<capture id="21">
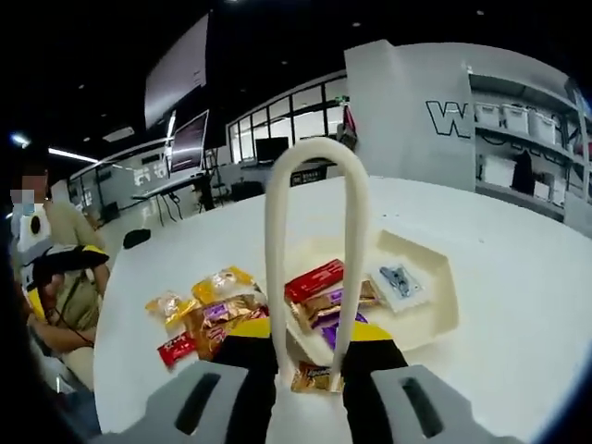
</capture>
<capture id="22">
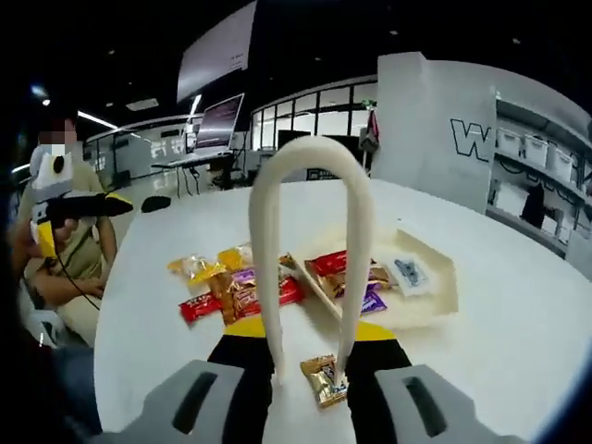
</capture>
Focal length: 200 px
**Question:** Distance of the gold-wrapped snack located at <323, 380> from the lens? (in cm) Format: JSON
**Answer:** {"result_cm": 11.3}

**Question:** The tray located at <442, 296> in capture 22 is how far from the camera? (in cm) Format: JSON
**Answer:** {"result_cm": 17.7}

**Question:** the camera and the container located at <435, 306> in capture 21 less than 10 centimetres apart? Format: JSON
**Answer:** {"result": false}

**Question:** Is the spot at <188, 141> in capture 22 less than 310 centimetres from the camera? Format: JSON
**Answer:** {"result": false}

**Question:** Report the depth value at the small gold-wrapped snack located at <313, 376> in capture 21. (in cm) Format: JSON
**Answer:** {"result_cm": 12.0}

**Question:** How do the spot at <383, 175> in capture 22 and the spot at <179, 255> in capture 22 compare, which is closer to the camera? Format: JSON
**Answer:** {"result": "spot at <179, 255> in capture 22"}

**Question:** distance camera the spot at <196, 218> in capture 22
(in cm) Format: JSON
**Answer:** {"result_cm": 38.7}

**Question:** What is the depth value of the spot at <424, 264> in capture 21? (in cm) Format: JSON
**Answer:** {"result_cm": 21.3}

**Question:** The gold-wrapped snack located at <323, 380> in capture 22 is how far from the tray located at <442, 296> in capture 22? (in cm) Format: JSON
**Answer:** {"result_cm": 16.1}

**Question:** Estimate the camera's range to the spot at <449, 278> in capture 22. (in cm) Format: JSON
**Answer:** {"result_cm": 19.2}

